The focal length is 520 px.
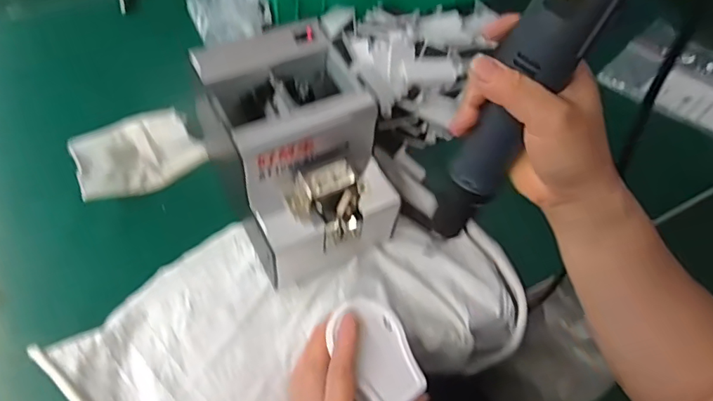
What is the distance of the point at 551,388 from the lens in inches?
36.08

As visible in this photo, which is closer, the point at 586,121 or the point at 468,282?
the point at 586,121

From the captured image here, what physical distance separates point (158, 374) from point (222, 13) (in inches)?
17.06

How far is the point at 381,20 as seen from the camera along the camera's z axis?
0.667 metres

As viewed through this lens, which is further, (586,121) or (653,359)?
(653,359)

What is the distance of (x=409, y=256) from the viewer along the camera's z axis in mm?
512

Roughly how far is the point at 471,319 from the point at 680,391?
0.562 ft

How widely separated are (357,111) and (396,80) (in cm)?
18.1

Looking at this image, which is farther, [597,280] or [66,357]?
[66,357]

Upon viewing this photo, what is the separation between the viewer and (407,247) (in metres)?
0.518

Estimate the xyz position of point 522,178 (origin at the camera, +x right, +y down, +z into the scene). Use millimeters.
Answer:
(115, -16, 360)

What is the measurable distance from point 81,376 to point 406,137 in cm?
39.0

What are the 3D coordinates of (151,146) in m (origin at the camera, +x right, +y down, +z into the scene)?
(-0.221, -0.058, 0.558)

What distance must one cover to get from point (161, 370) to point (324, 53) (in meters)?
0.314

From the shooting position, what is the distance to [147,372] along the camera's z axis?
43.3 centimetres

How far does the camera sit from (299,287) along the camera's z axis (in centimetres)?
49.0

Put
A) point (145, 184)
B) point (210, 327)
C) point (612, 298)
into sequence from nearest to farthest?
1. point (612, 298)
2. point (210, 327)
3. point (145, 184)

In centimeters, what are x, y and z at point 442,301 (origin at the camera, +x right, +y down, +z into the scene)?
(8.1, 9.6, 49.0)

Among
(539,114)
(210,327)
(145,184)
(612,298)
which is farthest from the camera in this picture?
(145,184)

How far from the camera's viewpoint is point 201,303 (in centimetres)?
47.1

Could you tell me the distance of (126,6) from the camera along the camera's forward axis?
666 millimetres

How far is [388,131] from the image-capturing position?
592mm

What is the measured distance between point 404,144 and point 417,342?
22.3cm
